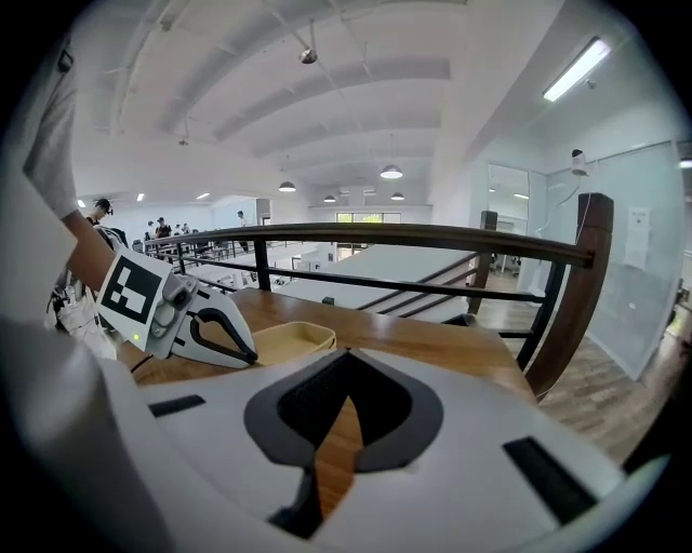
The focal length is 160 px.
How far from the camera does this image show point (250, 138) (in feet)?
11.839

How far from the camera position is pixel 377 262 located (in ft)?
7.552

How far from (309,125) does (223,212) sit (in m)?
4.304

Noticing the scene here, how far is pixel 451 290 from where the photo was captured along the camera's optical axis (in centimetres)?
58.1

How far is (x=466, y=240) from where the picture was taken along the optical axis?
0.486 m

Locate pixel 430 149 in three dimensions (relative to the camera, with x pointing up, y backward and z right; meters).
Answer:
(3.854, -4.084, 2.596)

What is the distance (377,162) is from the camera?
516.2cm

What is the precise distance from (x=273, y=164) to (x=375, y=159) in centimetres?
372.0

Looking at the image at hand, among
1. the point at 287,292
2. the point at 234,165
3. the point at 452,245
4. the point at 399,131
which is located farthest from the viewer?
the point at 234,165

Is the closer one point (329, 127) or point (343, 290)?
point (343, 290)

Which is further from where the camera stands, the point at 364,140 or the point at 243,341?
the point at 364,140

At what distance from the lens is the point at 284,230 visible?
707mm

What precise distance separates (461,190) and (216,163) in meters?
6.690

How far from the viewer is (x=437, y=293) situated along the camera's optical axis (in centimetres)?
60.5

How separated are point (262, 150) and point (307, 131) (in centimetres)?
176.0

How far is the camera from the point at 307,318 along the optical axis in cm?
49.2

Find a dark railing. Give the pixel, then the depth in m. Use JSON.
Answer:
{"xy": [411, 232], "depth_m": 0.542}

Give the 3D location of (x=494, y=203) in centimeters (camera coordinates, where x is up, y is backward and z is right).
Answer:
(151.3, -271.4, 322.3)
